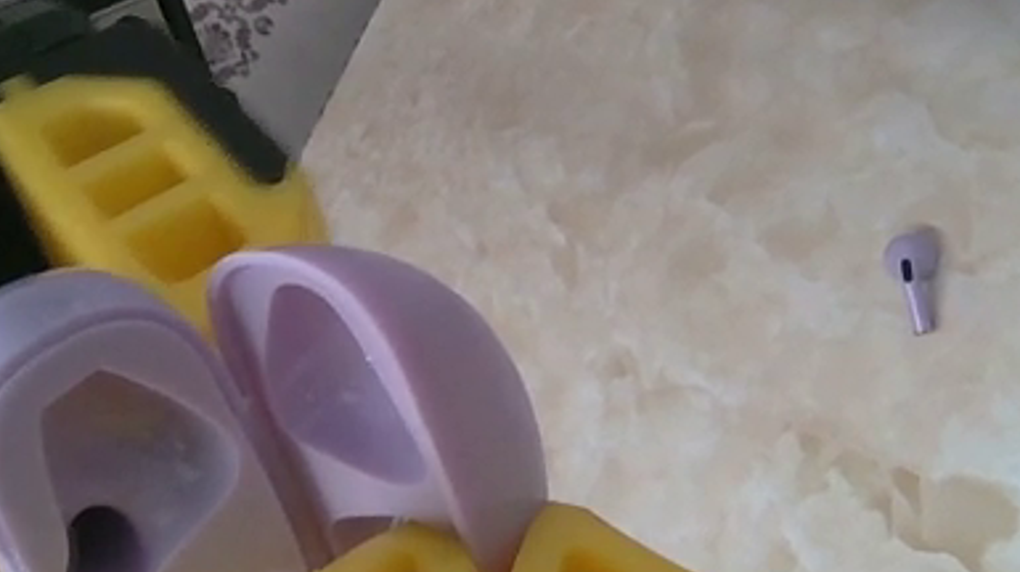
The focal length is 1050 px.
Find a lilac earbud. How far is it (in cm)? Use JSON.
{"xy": [912, 252], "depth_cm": 33.5}
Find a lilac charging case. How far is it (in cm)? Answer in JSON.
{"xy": [149, 483], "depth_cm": 8.6}
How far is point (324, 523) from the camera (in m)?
0.09
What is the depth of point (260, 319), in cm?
8.2
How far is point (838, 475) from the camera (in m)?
0.33
